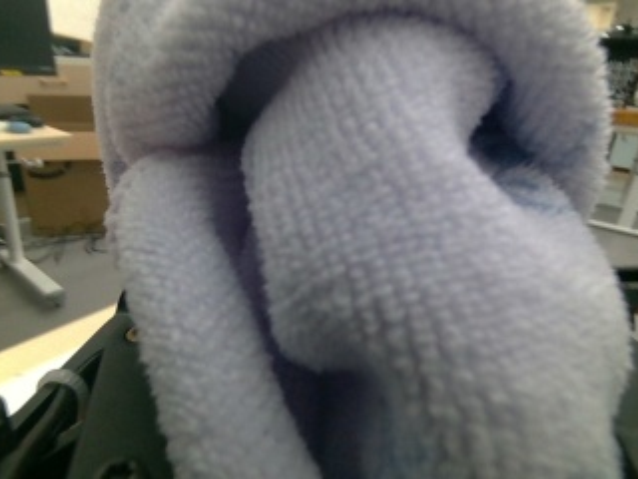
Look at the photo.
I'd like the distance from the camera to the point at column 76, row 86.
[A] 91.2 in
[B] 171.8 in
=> A
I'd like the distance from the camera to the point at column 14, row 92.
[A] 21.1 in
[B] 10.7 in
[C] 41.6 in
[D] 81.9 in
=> D
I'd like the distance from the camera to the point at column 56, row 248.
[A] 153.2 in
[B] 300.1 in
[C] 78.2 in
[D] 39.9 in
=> C
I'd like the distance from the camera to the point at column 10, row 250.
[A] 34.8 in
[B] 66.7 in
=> B
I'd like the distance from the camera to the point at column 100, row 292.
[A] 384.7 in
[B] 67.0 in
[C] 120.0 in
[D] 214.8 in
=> B
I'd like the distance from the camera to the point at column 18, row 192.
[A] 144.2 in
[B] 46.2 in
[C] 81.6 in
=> C
